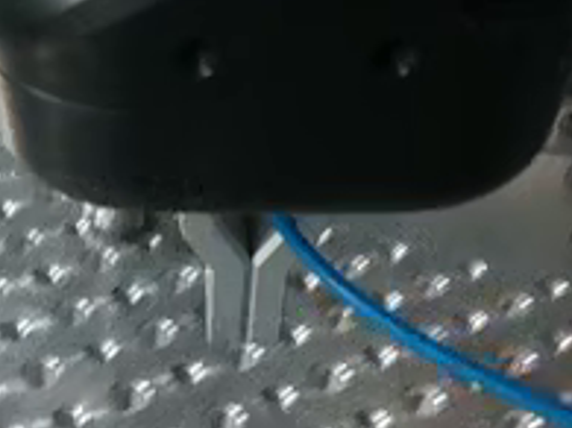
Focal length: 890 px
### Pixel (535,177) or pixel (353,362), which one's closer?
pixel (353,362)

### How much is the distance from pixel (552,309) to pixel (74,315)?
~4.6 inches

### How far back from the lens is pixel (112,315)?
~8.0 inches

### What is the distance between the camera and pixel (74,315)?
~7.9 inches

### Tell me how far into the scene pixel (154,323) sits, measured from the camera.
~8.0 inches

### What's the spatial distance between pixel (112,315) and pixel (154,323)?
~0.4 inches

